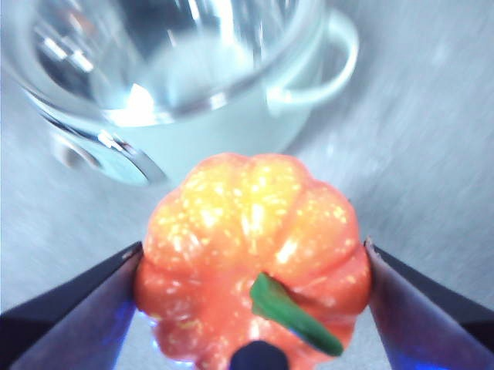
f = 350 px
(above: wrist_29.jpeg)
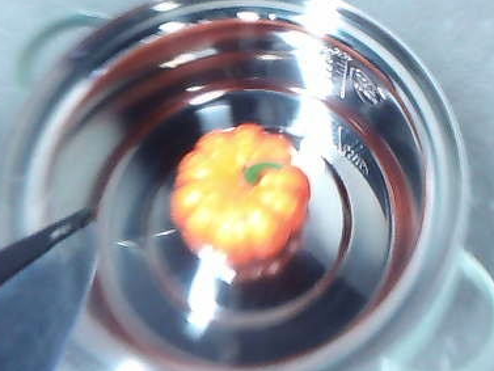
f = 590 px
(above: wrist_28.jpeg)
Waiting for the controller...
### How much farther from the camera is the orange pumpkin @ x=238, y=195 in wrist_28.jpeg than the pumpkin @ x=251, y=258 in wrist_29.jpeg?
8.7 inches.

